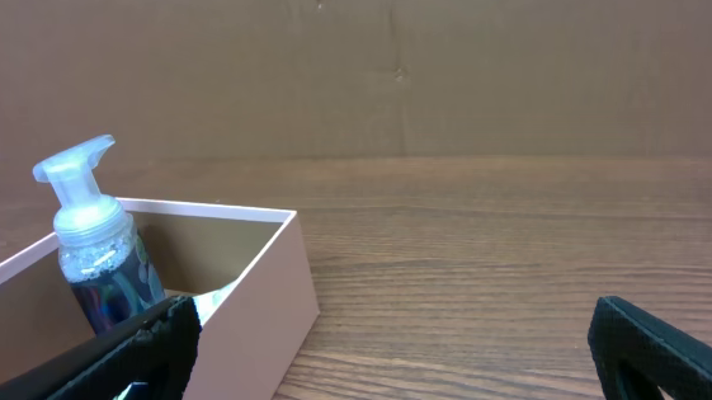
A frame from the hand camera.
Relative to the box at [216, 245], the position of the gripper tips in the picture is lower.
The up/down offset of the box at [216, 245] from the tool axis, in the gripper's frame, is 13cm down.
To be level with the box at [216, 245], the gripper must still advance 22cm.
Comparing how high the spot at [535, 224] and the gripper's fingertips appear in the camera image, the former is higher.
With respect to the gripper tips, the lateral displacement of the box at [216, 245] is 15cm to the left.
